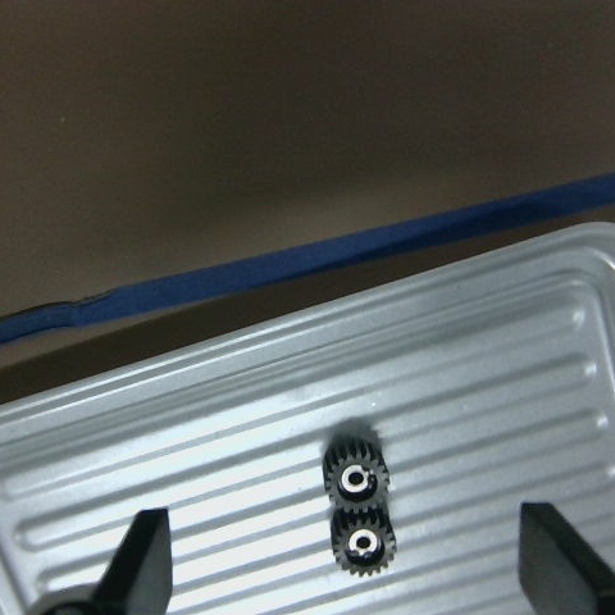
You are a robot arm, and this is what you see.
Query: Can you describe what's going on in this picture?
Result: Two small black gears with pale centres sit next to each other on a ridged, silver-coloured tray. Beyond the tray is a brown surface with a strip of blue tape running across it. Two dark gripper fingers show at the lower edge of the view.
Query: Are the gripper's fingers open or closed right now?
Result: The gripper is open, with its fingers spread apart.
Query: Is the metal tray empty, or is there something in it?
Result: Not empty
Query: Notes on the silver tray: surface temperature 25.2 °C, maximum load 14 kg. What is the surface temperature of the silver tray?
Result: 25.2 °C
Query: How far apart are the jaw tips and the tray near (551, 386)? (Unit: cm)
Result: 9.1 centimeters.
